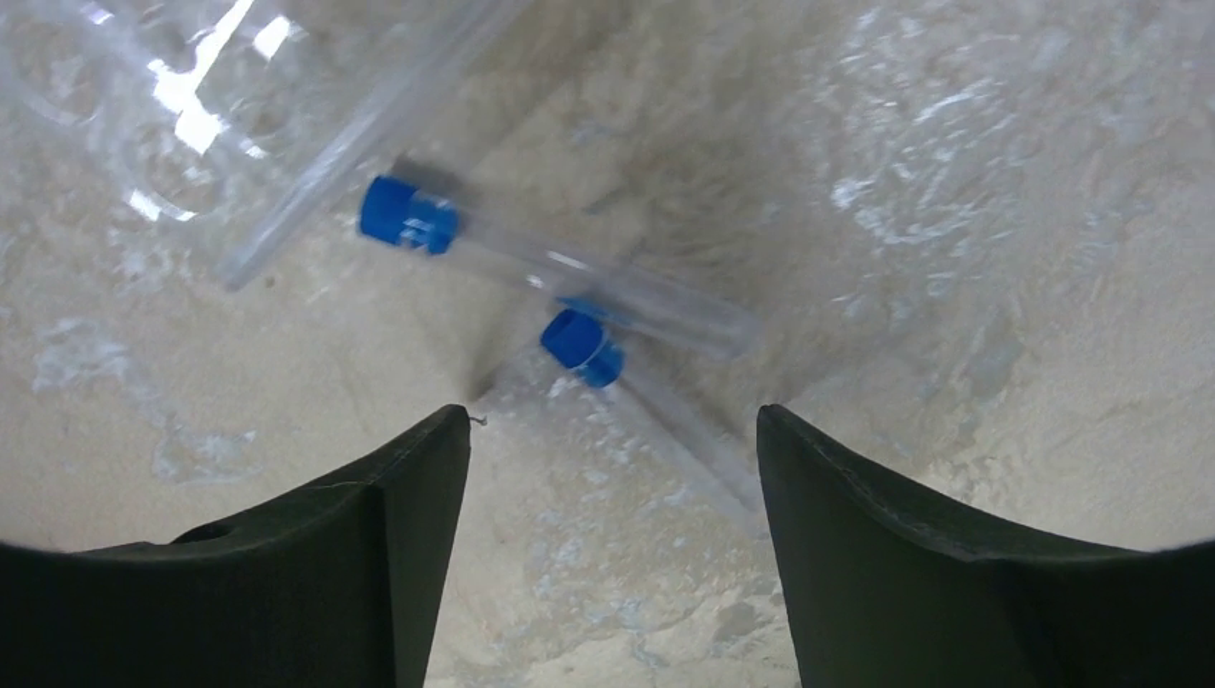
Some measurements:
Operator: How wide should I open the fingers to get around the blue cap at (575, 340), in mm?
Robot: Roughly 12 mm.
Operator: Whats the length of the blue cap at (575, 340)
I need it in mm.
Robot: 19 mm.
